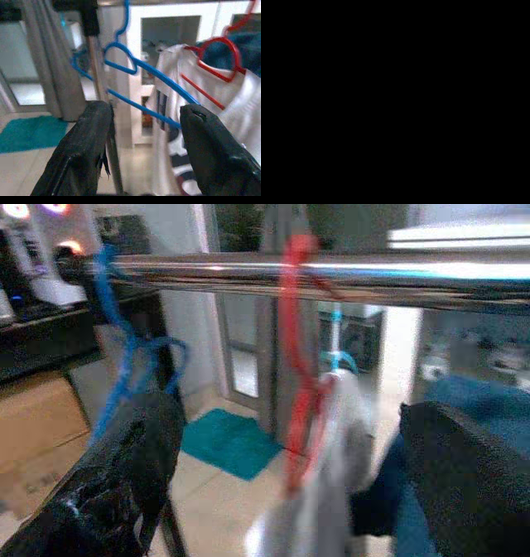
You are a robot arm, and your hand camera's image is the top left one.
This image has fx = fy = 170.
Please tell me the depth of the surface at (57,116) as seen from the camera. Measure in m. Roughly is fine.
~1.08 m
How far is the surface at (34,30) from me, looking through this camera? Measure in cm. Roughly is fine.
~85 cm
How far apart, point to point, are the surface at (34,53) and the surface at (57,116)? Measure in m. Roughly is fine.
~0.41 m
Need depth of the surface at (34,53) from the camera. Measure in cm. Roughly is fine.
~91 cm
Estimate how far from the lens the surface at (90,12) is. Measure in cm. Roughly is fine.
~22 cm
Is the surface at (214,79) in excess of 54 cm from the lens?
No
